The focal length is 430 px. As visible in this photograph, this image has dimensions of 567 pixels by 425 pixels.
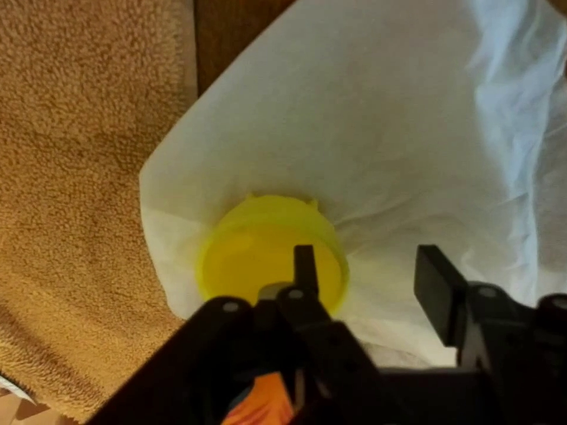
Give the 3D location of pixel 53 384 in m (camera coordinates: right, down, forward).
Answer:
(-0.133, 0.100, 0.252)

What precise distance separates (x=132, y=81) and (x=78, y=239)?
87 millimetres

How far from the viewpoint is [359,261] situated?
0.19 metres

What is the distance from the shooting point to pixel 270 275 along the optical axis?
0.17m

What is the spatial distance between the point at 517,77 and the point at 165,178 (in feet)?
0.43

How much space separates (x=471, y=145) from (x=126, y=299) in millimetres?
180

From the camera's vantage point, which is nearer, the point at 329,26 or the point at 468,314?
the point at 468,314

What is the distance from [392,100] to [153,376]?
0.374ft

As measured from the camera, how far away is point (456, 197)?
16.5 cm

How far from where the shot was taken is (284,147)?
0.539 ft

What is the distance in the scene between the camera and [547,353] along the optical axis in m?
0.11

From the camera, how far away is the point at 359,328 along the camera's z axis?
0.656 ft

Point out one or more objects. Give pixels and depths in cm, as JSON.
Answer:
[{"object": "round yellow cup", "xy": [244, 260], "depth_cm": 16.8}]

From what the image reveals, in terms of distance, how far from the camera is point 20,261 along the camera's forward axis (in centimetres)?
21.7

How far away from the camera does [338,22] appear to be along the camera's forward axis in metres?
0.14

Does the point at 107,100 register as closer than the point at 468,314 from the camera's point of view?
No

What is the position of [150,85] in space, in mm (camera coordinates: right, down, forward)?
(-48, -46, 159)

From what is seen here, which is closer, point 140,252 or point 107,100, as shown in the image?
point 107,100
